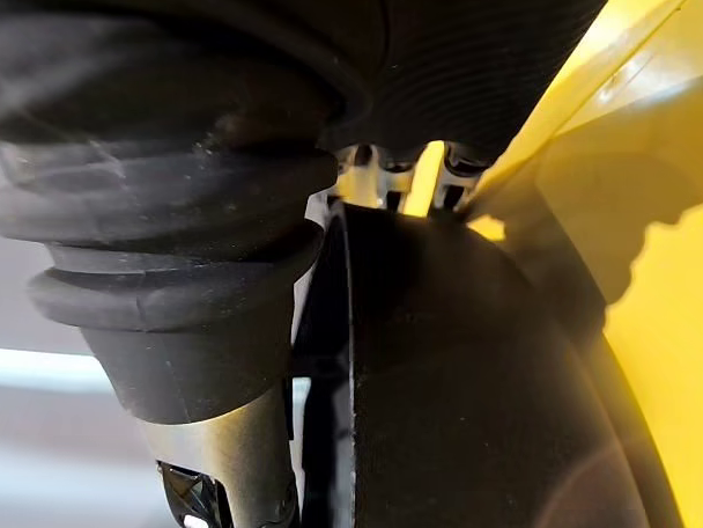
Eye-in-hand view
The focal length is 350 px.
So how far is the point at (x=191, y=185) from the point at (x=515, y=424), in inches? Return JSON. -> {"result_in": 4.0}
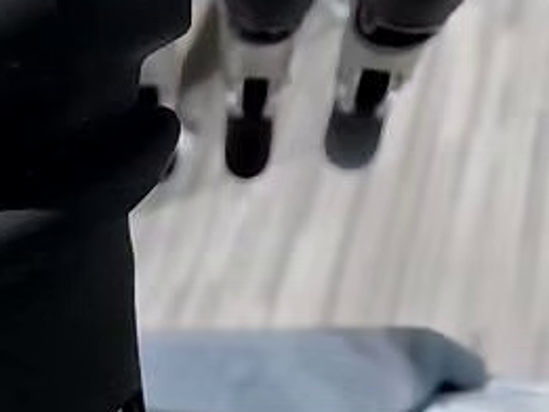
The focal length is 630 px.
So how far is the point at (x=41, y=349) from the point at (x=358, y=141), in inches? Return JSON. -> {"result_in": 4.5}
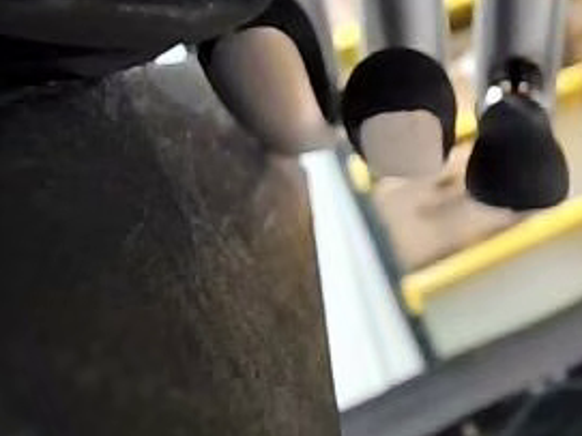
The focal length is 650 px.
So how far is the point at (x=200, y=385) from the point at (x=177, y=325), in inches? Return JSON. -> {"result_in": 0.3}
